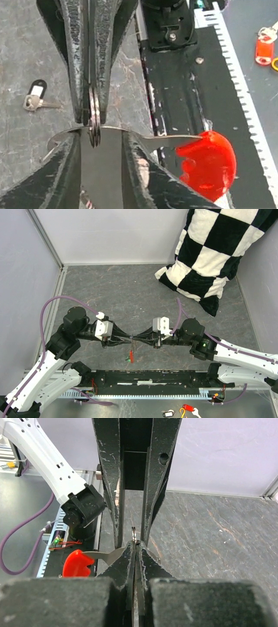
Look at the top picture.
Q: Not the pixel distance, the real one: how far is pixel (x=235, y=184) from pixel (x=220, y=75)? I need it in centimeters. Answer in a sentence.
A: Taking depth into account, pixel (x=235, y=184) and pixel (x=220, y=75) are 15.1 cm apart.
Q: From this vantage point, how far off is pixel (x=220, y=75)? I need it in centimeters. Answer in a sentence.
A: In camera coordinates, pixel (x=220, y=75) has a depth of 50.3 cm.
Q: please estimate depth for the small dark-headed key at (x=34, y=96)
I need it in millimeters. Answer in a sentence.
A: The small dark-headed key at (x=34, y=96) lies at roughly 495 mm from the camera.
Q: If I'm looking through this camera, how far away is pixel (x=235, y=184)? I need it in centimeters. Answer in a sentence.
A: The estimated depth of pixel (x=235, y=184) from the camera is 42.5 cm.
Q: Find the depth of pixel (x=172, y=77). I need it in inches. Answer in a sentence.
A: Pixel (x=172, y=77) sits 19.9 in from the camera.
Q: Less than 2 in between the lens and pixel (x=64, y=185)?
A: nope
